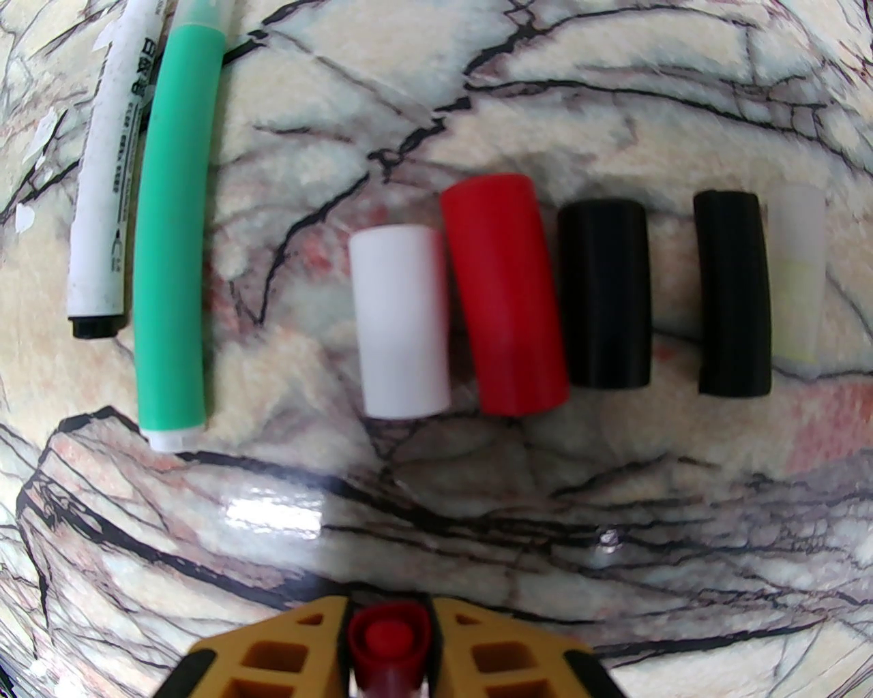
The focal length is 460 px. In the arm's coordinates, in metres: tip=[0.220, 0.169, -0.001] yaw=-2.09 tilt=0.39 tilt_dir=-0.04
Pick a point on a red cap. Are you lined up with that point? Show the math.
Red cap: pixel (389, 637)
Going straight down, the gripper lands at: (404, 581)
Gap right in the image ~ 0.000 m
Gap up in the image ~ -0.002 m
Image right, in the arm's axes = (cos(yaw), sin(yaw)) = (cos(-2.09), sin(-2.09)) = (-0.496, -0.868)
Image up, in the arm's axes = (-sin(yaw), cos(yaw)) = (0.868, -0.496)
Move = gap right * image right + gap up * image up = 0.000 * (-0.496, -0.868) + (-0.002) * (0.868, -0.496) = (-0.002, 0.001) m
Target = tip + move = (0.220, 0.169) + (-0.002, 0.001) = (0.218, 0.170) m
Distance to move = sqrt((-0.002)**2 + 0.001**2) = 0.002 m
Lined up (within 0.02 m)? 0.002 < 0.02, so yes
